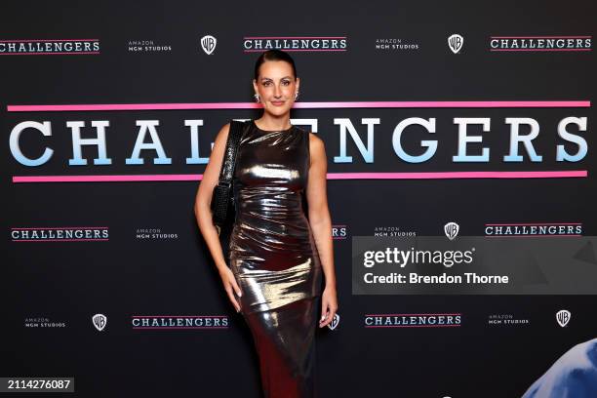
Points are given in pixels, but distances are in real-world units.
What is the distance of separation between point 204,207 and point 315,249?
533mm

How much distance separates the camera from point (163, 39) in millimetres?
2658

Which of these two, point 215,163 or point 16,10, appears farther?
point 16,10

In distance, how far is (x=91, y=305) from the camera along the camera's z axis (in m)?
2.81

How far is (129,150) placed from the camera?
272 cm

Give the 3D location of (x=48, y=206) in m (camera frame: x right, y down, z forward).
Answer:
(-1.42, 0.04, 2.75)

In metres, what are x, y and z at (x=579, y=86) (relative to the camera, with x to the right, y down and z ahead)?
(1.57, -0.63, 2.71)

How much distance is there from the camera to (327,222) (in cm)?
224

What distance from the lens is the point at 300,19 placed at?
2654 mm

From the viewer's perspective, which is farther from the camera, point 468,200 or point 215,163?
point 468,200

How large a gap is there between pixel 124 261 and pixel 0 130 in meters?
1.00

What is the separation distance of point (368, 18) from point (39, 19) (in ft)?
5.93

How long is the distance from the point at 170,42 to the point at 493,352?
257 cm

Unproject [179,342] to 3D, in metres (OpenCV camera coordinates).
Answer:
(-0.70, 0.84, 2.84)

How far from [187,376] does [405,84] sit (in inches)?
82.7

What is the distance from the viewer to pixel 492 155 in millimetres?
2732

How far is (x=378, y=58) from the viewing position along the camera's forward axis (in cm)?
267

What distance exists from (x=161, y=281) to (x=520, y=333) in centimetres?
212

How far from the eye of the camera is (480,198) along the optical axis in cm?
276

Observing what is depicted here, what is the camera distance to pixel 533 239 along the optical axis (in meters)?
2.78
